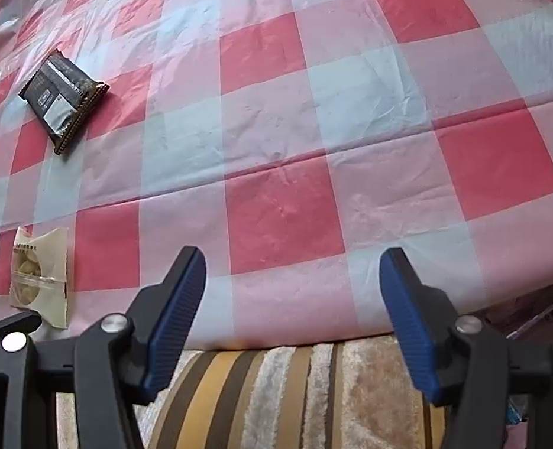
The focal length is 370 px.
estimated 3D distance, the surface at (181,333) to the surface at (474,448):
3.0 inches.
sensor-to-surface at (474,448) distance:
1.8 inches.
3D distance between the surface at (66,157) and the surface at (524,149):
11.9 inches.
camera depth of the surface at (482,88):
6.3 inches.
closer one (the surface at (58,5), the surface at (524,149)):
The surface at (524,149).
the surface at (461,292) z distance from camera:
5.6 inches.
